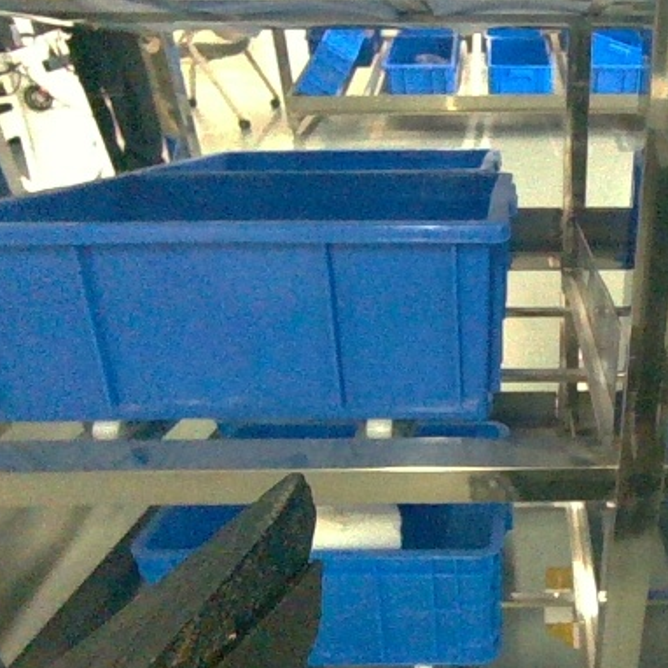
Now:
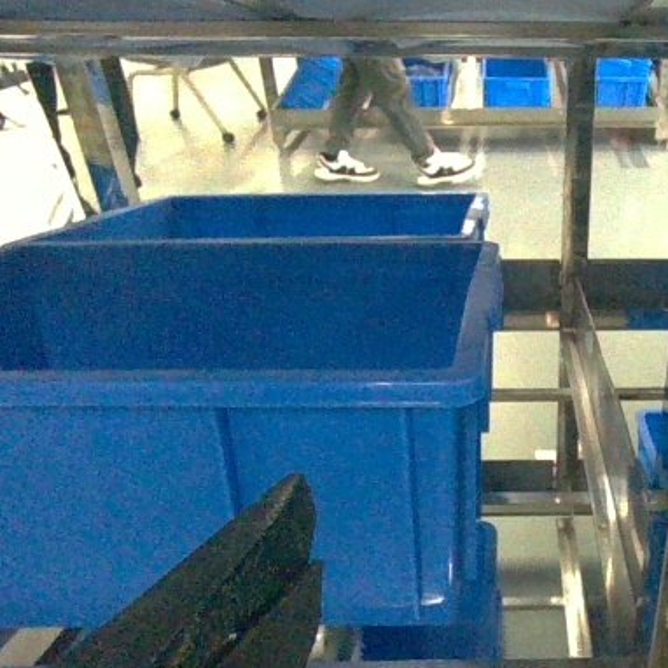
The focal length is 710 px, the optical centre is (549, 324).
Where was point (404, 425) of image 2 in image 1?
[454, 258]
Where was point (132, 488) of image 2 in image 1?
[260, 309]
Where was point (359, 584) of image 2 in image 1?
[417, 385]
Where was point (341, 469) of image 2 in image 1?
[408, 292]
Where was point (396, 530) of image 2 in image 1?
[444, 341]
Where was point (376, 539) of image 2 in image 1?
[430, 348]
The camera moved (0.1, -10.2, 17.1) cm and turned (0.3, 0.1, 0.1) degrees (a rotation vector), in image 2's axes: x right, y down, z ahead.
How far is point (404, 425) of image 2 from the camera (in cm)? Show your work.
Match in image 1: (454, 258)
Lens distortion: small
Corrected for the turn = (454, 258) rotated by (-0.3, -0.1, -0.1) degrees = (453, 262)
Shift in y = 262 - 425 = -163 px
Pixels from centre = 262 - 324 = -62 px
Depth = (focal length · move down - pixels from centre · move ahead) / shift = (710 · (-10.2) - (-62) · 17.1) / (-163) = (-7242 - (-1060.2)) / (-163) = -6181.8 / (-163) = 37.9 cm
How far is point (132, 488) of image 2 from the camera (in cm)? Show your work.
Match in image 1: (260, 309)
Lens distortion: small
Corrected for the turn = (260, 309) rotated by (-0.3, -0.1, -0.1) degrees = (259, 313)
Shift in y = 313 - 488 = -175 px
Pixels from centre = 313 - 324 = -11 px
Depth = (focal length · move down - pixels from centre · move ahead) / shift = (710 · (-10.2) - (-11) · 17.1) / (-175) = (-7242 - (-188.1)) / (-175) = -7053.9 / (-175) = 40.3 cm
